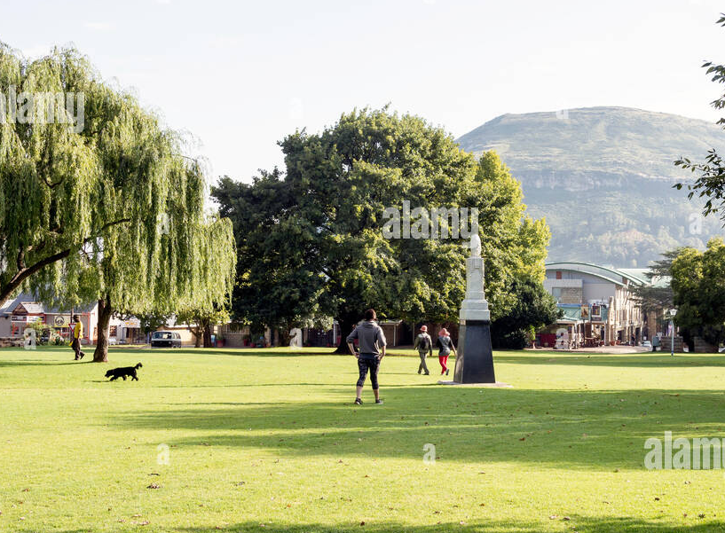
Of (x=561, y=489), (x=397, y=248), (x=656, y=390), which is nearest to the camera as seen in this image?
(x=561, y=489)

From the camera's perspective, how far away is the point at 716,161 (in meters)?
10.9

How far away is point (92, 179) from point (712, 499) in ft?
79.4

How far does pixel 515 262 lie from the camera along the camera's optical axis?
63152mm

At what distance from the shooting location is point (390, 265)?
2159 inches

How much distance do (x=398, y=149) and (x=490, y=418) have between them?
43620mm

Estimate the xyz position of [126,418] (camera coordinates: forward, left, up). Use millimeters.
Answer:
(18348, 4855, -3138)

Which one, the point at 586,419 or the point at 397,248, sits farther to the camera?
the point at 397,248

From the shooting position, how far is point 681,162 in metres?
12.0

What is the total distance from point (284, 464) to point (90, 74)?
23429mm

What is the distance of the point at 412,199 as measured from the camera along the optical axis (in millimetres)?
57570

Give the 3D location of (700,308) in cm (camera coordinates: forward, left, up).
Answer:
(5715, -2292, -283)

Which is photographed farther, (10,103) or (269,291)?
(269,291)

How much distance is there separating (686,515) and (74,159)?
80.9 ft

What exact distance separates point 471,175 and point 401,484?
5293 centimetres

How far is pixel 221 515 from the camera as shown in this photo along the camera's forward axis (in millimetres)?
8914

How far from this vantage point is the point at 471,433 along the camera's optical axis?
1574 centimetres

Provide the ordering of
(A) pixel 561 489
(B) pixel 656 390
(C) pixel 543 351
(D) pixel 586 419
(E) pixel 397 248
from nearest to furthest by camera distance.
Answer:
(A) pixel 561 489 < (D) pixel 586 419 < (B) pixel 656 390 < (E) pixel 397 248 < (C) pixel 543 351

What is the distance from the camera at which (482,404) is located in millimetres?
21395

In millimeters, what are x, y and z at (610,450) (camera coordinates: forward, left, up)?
(13690, -4003, -2962)

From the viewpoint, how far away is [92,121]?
103 ft

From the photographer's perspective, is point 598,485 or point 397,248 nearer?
point 598,485

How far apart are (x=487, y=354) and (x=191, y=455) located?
16.7 metres
